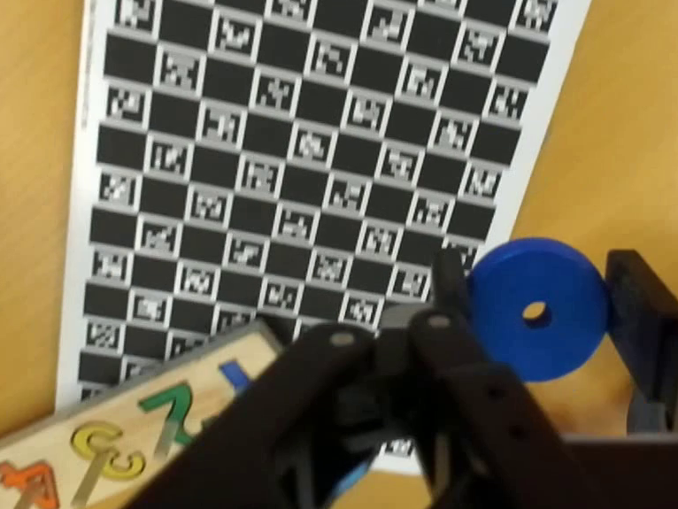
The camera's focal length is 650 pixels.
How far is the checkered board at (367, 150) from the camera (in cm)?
28.7
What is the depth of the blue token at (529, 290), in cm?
16.6
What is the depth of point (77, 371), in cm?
32.4
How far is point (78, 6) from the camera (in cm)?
26.4
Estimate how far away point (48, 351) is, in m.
0.324
